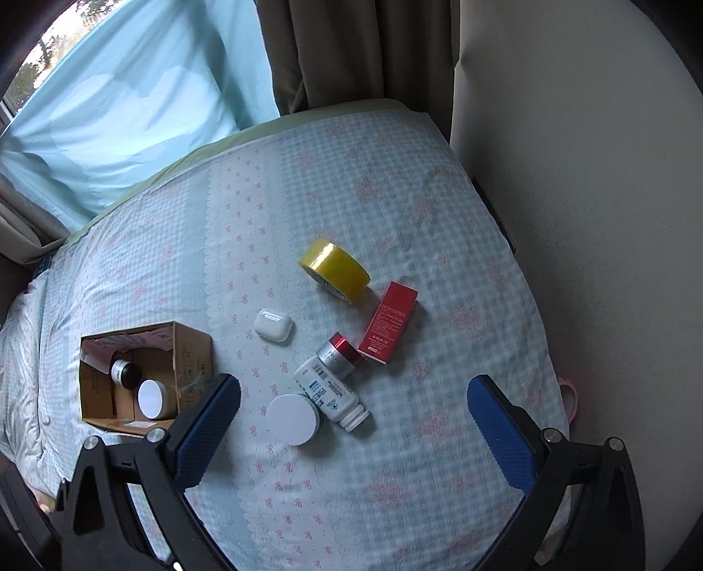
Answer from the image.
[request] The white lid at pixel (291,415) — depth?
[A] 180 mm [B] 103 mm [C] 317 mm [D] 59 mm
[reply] C
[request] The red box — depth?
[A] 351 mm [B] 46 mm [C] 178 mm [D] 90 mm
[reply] A
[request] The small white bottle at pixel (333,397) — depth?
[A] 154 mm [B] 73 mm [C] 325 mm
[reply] C
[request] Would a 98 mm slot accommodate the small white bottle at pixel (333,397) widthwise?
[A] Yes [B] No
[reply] A
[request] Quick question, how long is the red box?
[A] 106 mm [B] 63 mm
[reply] A
